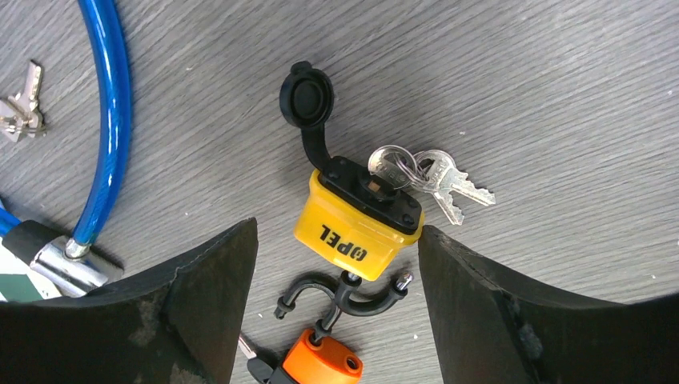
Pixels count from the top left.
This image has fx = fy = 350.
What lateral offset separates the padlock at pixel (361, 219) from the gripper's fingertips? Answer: Right: 1.1cm
